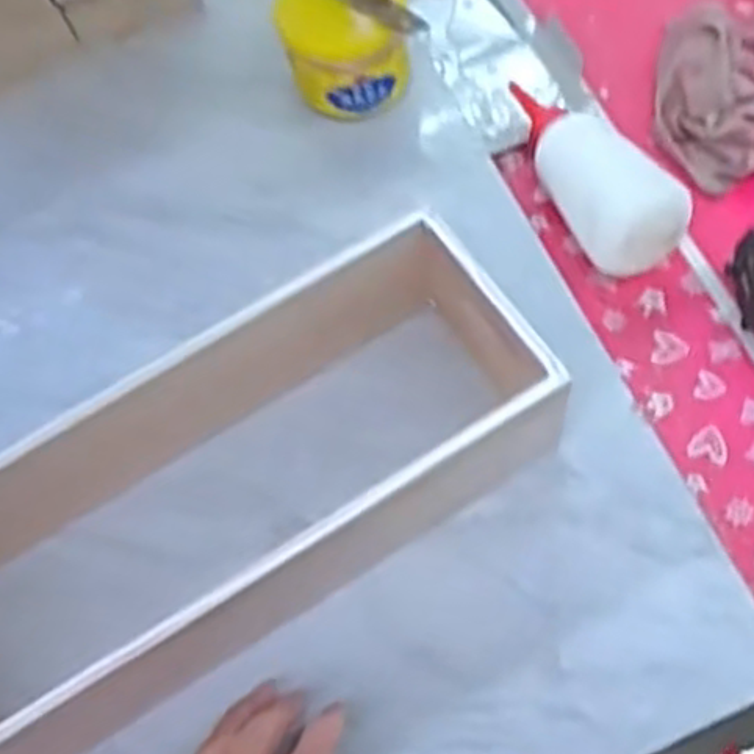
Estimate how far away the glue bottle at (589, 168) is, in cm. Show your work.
Opposite edges: (509, 87), (684, 240)
Real span ≈ 14.2 cm
Span in the image = √((684 - 509)² + (240 - 87)²) = 232 px
Focal length ≈ 1010 px
Distance = focal length × real span / span in the image = 1010 × 14.2 / 232 = 61.8 cm
